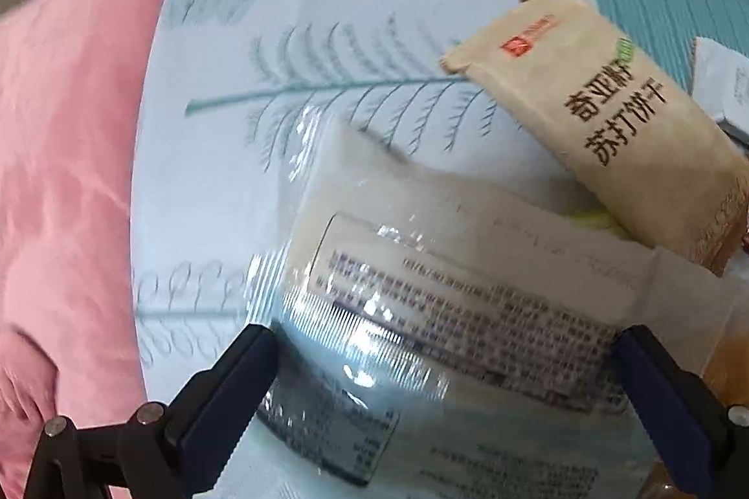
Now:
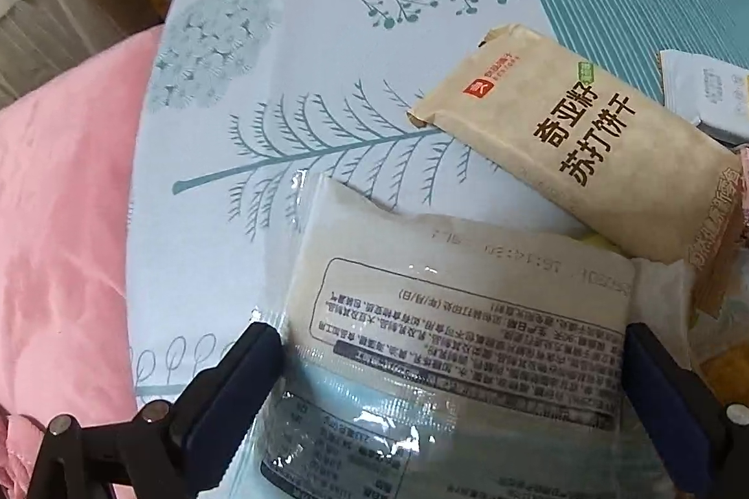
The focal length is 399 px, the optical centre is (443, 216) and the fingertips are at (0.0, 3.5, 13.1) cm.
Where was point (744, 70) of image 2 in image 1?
out of view
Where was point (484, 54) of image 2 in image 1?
[525, 10]
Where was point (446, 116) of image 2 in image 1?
[480, 70]
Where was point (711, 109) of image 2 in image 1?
[736, 109]
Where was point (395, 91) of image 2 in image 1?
[429, 33]
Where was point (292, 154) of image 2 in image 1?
[316, 84]
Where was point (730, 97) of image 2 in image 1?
out of view
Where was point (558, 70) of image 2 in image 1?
[597, 42]
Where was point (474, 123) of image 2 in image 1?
[506, 81]
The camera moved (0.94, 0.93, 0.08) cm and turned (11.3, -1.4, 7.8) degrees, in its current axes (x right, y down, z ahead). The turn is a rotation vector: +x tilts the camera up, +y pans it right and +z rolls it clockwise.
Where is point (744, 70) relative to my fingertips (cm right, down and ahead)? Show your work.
Same point in image 1: out of view, so can't triangulate
Depth by eye ~ 14.1 cm
Right of the camera ~ 14.4 cm
Down from the camera ~ -7.0 cm
Offset = (right, down, depth) - fingertips = (14.4, -7.0, 14.1) - (0.0, 3.5, 13.1) = (14.4, -10.5, 1.0) cm
Would the fingertips close on that exact spot? no
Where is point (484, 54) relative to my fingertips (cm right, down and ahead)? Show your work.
Same point in image 1: (525, 10)
Lens distortion: too large to triangulate
Depth by eye ~ 14.5 cm
Right of the camera ~ 1.6 cm
Down from the camera ~ -6.3 cm
Offset = (right, down, depth) - fingertips = (1.6, -6.3, 14.5) - (0.0, 3.5, 13.1) = (1.6, -9.8, 1.4) cm
Would the fingertips close on that exact spot? no
